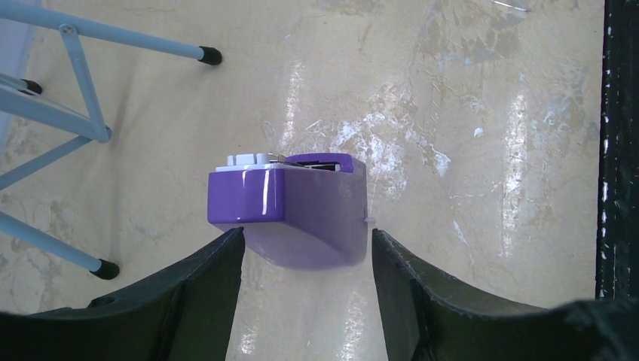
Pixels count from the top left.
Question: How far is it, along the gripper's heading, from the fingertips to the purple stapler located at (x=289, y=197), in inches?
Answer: 0.7 in.

